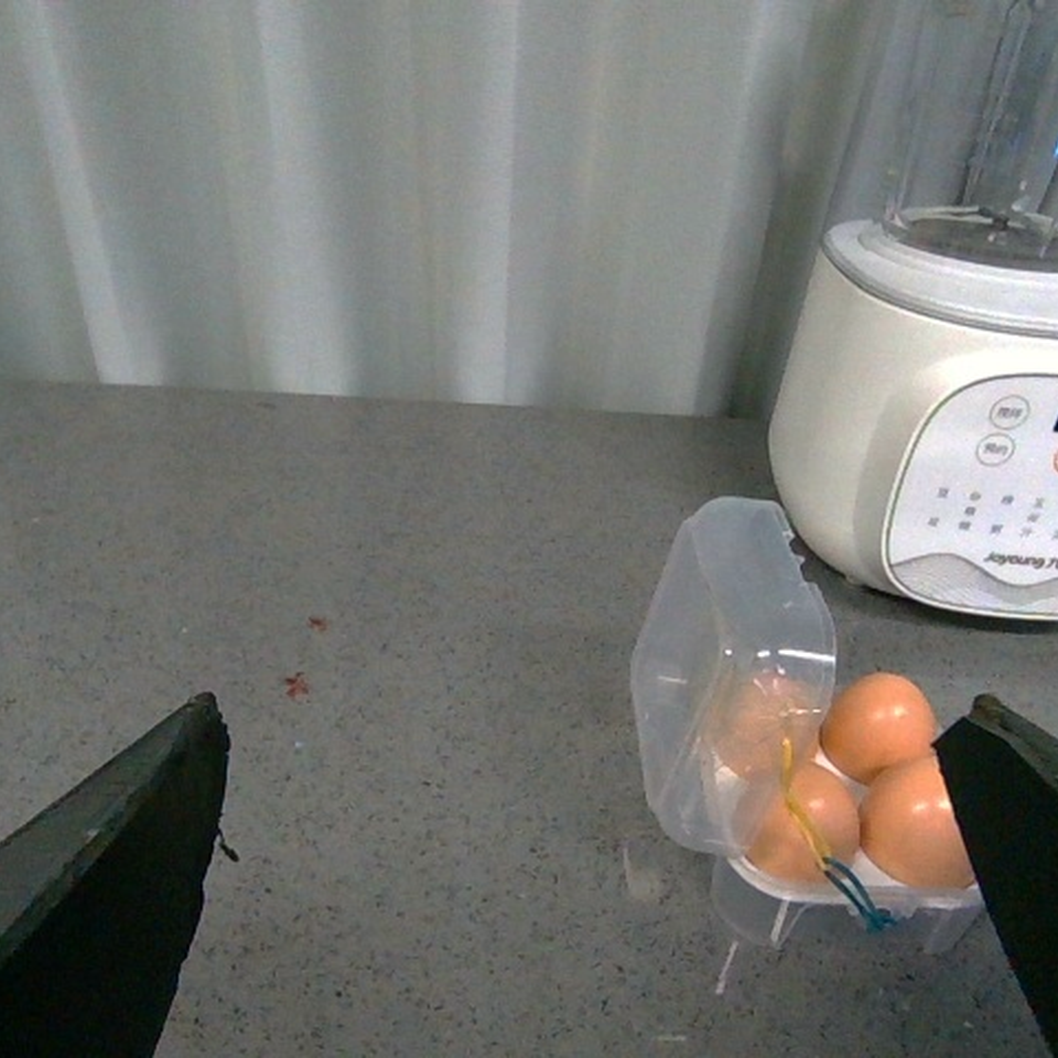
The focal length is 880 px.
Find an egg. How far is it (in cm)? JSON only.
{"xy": [882, 726], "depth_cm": 33.2}
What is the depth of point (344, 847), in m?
0.336
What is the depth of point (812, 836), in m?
0.292
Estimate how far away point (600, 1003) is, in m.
0.288
